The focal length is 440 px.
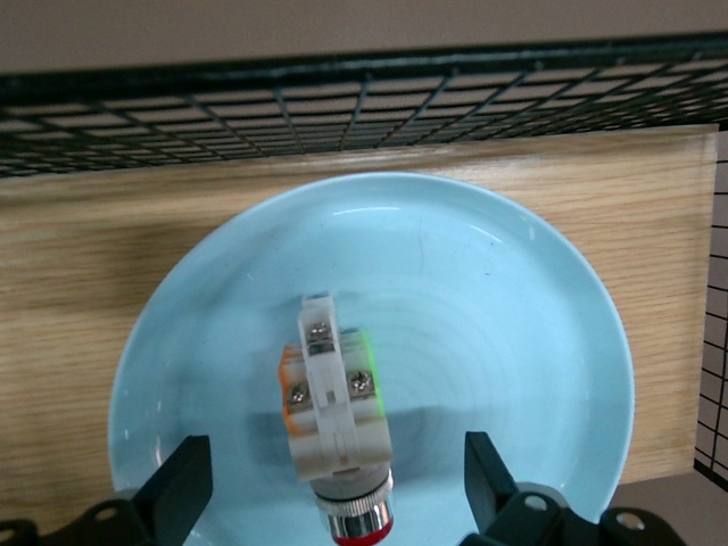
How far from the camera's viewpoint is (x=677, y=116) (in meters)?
0.142

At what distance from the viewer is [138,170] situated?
5.64 inches

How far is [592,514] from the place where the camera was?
0.552 feet

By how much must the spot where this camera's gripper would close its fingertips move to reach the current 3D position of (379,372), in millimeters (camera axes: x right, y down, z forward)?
(15, -26, 3)

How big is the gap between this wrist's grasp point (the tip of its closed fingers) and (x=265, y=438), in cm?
2.8

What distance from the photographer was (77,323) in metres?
0.152

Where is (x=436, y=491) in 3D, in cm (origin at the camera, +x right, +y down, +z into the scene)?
(2.8, 8.7, 17.9)

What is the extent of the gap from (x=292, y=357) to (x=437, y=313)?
0.189ft

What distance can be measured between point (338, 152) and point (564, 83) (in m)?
0.085

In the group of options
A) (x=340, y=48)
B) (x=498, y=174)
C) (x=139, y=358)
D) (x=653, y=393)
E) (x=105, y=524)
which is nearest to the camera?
(x=105, y=524)

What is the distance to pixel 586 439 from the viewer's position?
0.173 metres

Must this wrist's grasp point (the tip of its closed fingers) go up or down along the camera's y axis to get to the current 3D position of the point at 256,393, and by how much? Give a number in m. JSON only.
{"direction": "up", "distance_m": 0.020}

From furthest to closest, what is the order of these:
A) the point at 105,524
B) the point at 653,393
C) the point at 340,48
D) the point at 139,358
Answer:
the point at 340,48
the point at 653,393
the point at 139,358
the point at 105,524

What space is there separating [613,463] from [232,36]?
281 mm

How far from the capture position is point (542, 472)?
7.09 inches

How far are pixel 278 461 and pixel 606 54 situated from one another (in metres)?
0.162

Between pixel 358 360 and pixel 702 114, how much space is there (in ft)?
0.455

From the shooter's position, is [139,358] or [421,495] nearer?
[139,358]

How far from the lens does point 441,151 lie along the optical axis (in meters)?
0.155

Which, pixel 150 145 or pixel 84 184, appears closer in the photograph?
pixel 150 145

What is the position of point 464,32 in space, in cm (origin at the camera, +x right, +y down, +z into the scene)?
(5.9, -15.0, 26.7)

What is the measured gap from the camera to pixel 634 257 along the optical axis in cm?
17.3

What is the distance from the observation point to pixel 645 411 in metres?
0.188

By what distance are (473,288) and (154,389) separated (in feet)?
0.383

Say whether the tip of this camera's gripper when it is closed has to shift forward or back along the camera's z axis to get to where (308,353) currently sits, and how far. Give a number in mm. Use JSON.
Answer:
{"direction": "back", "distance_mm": 39}

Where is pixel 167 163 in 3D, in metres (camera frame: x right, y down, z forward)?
(-0.064, -0.037, 0.141)

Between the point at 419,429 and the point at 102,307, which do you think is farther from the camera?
the point at 419,429
